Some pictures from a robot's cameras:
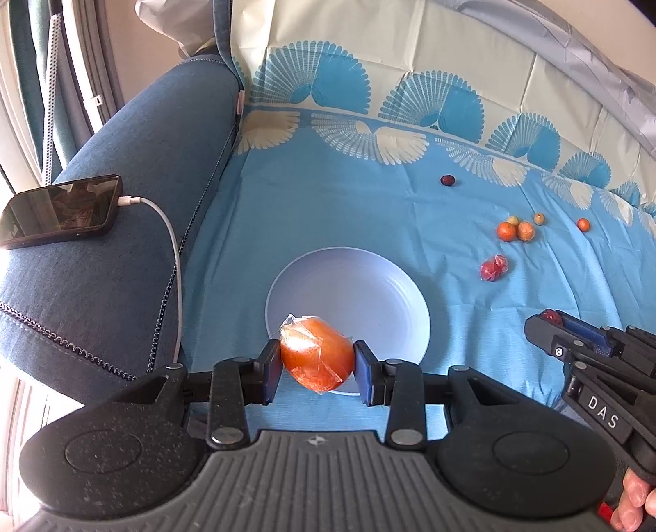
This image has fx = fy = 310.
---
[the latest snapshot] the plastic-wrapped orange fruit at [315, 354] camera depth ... 13 cm
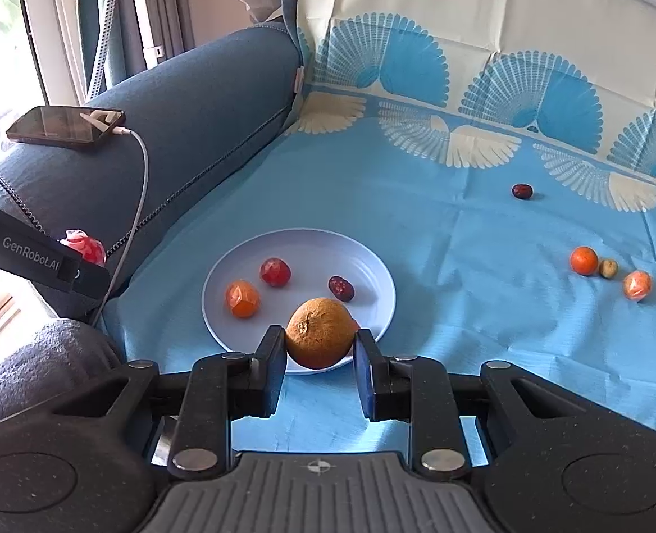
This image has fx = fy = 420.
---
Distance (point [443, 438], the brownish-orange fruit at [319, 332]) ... 7 cm
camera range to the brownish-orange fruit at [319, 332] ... 13 cm
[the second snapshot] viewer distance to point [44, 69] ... 91 cm
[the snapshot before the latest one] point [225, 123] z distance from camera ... 50 cm
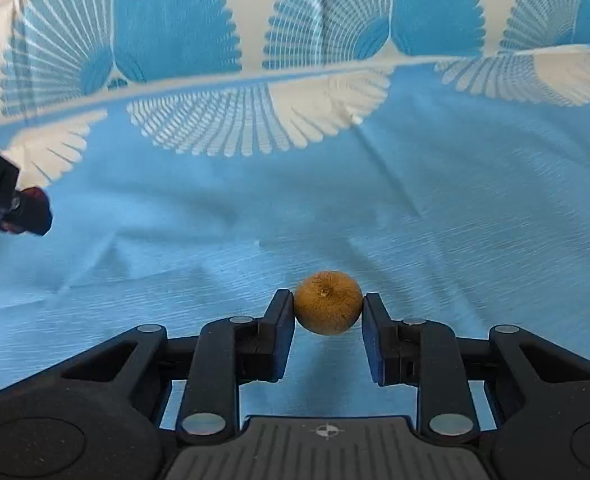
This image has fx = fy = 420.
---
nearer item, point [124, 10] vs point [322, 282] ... Point [322, 282]
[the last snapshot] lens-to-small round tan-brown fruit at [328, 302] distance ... 13 cm
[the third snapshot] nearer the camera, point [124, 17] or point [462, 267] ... Point [462, 267]
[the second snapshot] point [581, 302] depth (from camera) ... 43 cm
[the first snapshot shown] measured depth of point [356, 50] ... 51 cm
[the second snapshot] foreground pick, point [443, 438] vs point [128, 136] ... Point [443, 438]
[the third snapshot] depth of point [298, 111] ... 37 cm
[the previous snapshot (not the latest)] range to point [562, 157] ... 65 cm
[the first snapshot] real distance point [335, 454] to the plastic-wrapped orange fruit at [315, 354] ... 8 cm
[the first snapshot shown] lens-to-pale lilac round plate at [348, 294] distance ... 39 cm
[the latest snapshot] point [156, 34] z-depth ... 37 cm
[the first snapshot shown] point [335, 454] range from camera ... 6 cm
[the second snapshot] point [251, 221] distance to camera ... 53 cm
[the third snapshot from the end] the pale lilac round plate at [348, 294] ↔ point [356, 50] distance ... 51 cm
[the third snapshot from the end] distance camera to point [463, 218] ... 51 cm
